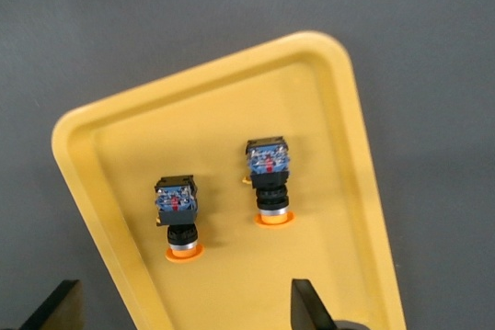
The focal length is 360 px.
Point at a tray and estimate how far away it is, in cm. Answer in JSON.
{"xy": [210, 316], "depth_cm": 39.9}
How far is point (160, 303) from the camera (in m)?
0.398
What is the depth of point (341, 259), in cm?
36.1
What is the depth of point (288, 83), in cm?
31.1
